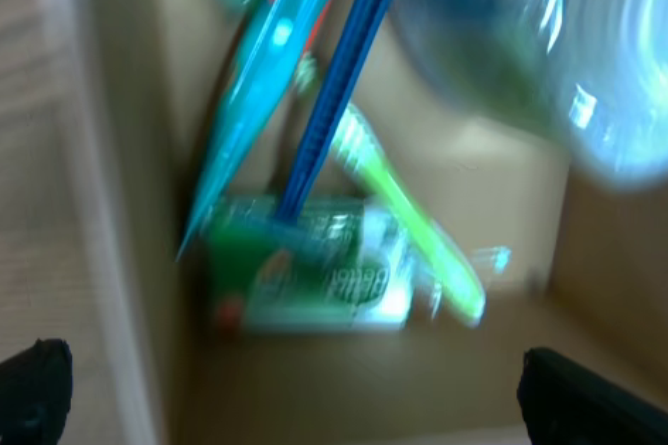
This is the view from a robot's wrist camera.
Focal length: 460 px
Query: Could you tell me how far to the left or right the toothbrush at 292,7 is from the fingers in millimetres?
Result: 2 to the left
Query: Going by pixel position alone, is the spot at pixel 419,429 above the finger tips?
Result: no
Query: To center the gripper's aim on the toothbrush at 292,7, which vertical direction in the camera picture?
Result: up
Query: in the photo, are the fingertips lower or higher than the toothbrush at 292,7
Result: lower
